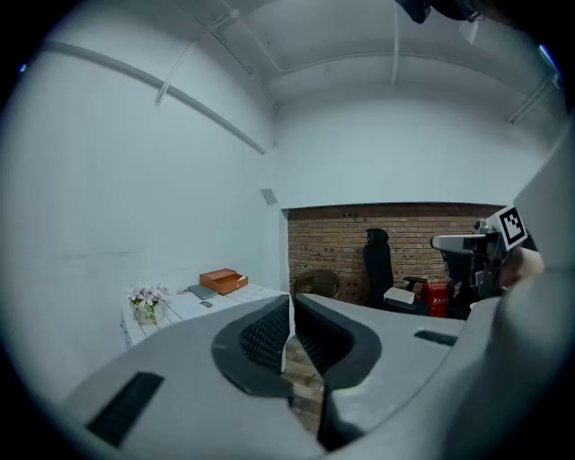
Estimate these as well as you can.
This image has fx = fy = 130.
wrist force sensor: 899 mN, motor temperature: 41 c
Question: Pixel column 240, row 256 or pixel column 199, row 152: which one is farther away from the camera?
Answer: pixel column 240, row 256

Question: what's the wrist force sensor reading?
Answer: the wrist force sensor reads 899 mN.

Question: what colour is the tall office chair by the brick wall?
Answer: black

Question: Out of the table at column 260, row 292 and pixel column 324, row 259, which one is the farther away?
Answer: pixel column 324, row 259

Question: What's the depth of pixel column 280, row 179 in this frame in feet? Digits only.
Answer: 5.5

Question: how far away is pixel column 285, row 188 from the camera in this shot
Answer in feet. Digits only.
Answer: 5.4

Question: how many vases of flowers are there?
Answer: just one

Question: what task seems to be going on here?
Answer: not clear, the gripper isn't holding anything

